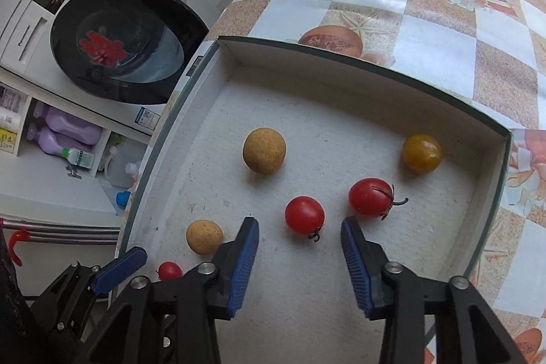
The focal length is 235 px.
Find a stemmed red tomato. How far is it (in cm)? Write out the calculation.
Location: (371, 197)
Opposite edges: (360, 215), (388, 183)
Apparent span = √((388 - 360)² + (215 - 183)²) = 43 px
Actual span ≈ 2.2 cm
Distance = focal length · actual span / apparent span = 235 · 2.2 / 43 = 12.0 cm
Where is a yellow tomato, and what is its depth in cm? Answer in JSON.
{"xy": [421, 153], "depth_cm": 11.2}
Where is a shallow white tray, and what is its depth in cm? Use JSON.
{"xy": [491, 179], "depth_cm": 9.5}
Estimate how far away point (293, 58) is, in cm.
14.3
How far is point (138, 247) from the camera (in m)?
0.154
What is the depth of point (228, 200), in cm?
15.7
